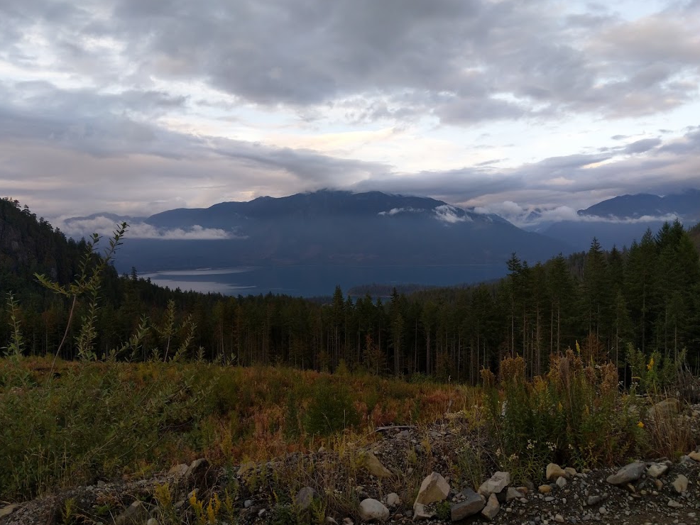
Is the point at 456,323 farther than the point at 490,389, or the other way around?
the point at 456,323

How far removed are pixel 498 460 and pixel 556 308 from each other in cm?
3928

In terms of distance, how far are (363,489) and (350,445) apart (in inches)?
19.2

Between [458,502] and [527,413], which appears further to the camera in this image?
[527,413]

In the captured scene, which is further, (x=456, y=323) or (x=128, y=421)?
(x=456, y=323)

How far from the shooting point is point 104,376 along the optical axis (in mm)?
4776

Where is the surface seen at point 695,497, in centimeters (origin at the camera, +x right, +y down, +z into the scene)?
(287, 196, 346)

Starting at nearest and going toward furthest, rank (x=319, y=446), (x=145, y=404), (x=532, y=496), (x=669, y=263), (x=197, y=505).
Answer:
(x=197, y=505), (x=532, y=496), (x=145, y=404), (x=319, y=446), (x=669, y=263)

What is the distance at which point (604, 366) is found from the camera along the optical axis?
4.79 m

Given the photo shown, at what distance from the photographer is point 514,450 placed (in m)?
4.20

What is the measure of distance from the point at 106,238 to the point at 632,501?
564 cm

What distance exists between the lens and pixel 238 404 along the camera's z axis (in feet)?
33.6

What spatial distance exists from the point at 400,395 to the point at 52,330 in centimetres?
5684

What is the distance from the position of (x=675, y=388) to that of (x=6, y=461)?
8.10m

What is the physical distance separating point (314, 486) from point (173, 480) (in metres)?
1.37

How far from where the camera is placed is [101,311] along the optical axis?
171 feet

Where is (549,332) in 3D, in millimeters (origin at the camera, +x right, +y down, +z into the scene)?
(18925, 6682, 39357)

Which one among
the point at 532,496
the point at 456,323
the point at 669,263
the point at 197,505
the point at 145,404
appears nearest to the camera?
the point at 197,505

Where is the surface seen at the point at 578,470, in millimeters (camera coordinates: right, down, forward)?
(2177, 1985, 3963)

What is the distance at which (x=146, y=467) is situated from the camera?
410cm

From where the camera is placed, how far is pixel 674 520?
3247mm

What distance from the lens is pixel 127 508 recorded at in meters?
3.57

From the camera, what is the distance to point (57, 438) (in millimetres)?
4079
